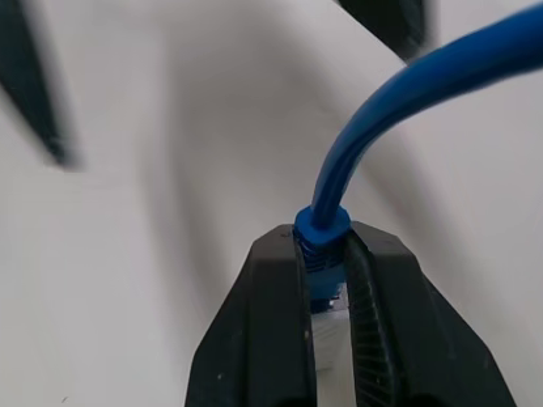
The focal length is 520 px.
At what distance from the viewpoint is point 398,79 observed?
0.063 metres

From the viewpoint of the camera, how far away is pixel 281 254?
8.0 cm

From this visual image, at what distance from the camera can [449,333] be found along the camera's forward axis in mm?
67

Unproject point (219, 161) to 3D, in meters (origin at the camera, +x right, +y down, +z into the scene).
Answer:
(-0.020, -0.016, 0.197)

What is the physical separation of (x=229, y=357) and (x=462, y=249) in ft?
0.426

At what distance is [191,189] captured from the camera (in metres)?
0.191

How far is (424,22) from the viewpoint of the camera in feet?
0.348

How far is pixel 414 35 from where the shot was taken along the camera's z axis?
0.107 m

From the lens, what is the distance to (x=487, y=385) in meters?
0.062

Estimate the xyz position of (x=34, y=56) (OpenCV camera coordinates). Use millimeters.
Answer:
(-41, -25, 88)

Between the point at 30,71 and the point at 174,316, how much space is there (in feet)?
0.317

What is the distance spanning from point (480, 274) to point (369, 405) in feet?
0.369

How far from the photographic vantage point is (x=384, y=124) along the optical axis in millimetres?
66

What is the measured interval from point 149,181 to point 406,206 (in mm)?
94

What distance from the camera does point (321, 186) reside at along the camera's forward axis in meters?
0.083

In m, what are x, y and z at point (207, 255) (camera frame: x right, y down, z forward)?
(-0.022, 0.018, 0.175)
